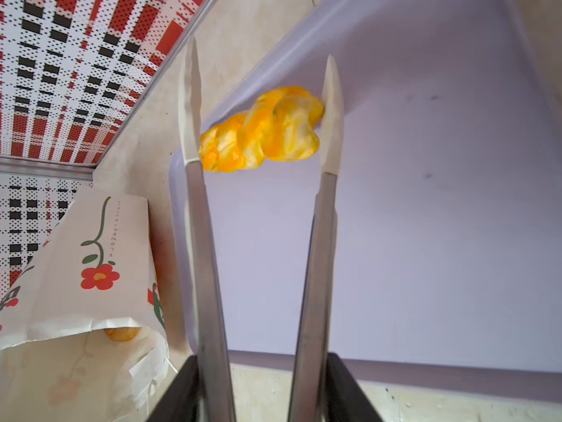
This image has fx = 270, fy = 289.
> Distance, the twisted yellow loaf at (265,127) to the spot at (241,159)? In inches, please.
around 1.4 inches
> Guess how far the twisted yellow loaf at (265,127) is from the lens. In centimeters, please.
around 19.1 centimeters
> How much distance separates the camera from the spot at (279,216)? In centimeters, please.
around 25.8 centimeters
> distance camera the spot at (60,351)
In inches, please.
around 14.3 inches
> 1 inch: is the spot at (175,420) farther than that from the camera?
yep
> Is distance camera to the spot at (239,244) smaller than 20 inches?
yep
